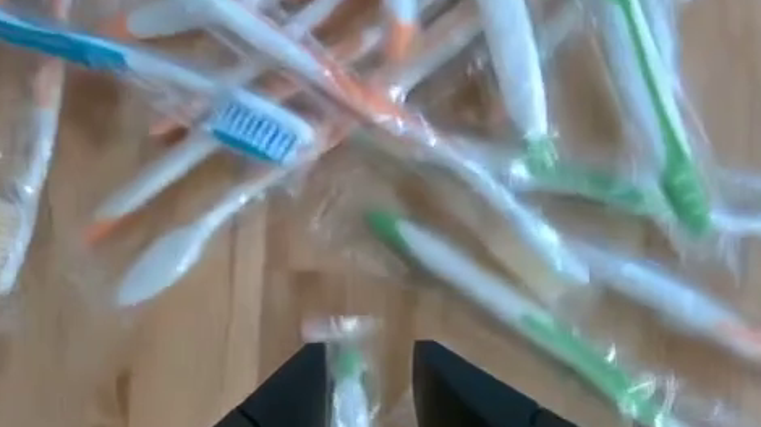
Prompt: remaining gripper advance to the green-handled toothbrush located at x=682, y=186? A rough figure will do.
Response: The green-handled toothbrush located at x=682, y=186: 66 millimetres.

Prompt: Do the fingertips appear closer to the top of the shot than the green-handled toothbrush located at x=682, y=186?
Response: No.

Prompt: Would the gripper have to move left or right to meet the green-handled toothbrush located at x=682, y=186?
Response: Hmm, right.

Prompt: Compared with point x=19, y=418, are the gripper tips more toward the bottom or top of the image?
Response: The gripper tips are closer to the top edge than point x=19, y=418.

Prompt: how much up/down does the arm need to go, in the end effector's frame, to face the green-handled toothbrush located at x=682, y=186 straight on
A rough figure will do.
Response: Nudge it 23 millimetres up.

